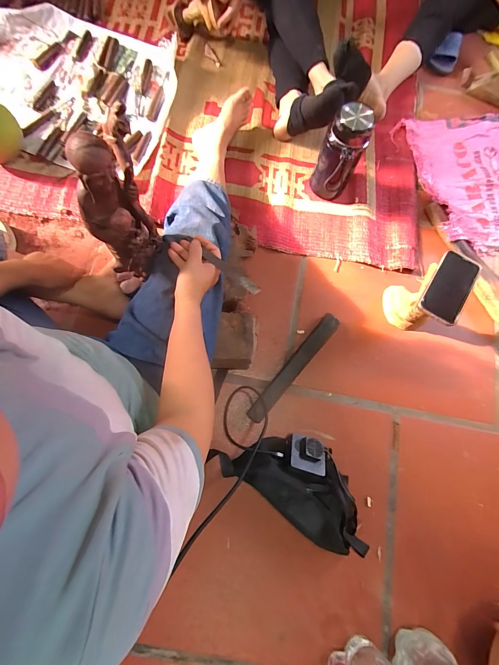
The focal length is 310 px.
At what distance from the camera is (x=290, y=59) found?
2.942ft

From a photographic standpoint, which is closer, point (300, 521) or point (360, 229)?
point (300, 521)

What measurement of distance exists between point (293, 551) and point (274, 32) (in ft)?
4.431

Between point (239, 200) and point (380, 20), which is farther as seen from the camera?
point (380, 20)

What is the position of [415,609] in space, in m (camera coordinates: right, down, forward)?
(0.325, 0.541, 0.602)

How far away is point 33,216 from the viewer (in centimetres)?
75.4

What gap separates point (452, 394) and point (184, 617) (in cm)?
72.5

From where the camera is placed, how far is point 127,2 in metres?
0.968

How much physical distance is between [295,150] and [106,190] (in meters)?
0.668

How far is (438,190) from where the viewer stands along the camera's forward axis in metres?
0.827

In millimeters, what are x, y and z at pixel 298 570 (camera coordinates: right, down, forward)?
(97, 469, 608)

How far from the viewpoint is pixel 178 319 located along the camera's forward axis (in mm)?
488

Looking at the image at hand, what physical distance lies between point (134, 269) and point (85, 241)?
262mm

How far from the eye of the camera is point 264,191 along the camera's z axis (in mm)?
843

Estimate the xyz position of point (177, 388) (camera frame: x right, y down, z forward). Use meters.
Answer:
(-0.097, 0.075, 0.415)

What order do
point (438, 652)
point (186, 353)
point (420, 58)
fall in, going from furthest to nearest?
point (420, 58)
point (438, 652)
point (186, 353)

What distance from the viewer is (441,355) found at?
2.450 feet

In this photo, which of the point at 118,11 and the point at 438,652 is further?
the point at 118,11

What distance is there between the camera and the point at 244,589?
0.594 m

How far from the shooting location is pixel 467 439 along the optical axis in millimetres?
692

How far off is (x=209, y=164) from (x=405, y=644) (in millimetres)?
1142

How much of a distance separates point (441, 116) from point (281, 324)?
847mm

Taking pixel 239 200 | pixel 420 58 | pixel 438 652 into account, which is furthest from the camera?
pixel 420 58
